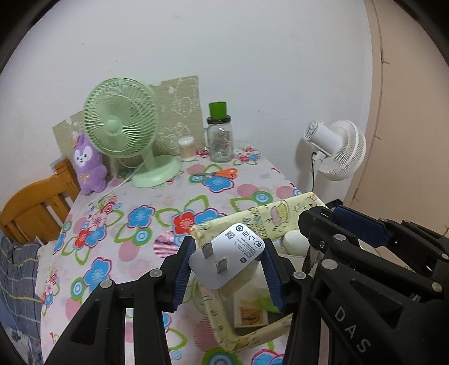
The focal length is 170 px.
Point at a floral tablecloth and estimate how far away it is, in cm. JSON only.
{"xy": [134, 225], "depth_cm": 35.4}
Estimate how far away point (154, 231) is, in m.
0.339
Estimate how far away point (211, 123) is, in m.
0.462
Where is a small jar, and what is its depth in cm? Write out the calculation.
Location: (186, 148)
Opposite edges: (185, 136), (190, 160)
Size in pixels = √((190 − 185)² + (160 − 136)²) = 25 px
Physical size ≈ 8.2 cm
Distance from the camera = focal length × physical size ÷ size in pixels = 170 × 8.2 ÷ 25 = 55.8 cm
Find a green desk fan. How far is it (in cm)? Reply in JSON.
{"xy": [123, 132], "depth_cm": 32.0}
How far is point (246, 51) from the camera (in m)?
0.452
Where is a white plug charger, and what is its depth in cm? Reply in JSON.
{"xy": [226, 258], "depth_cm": 9.3}
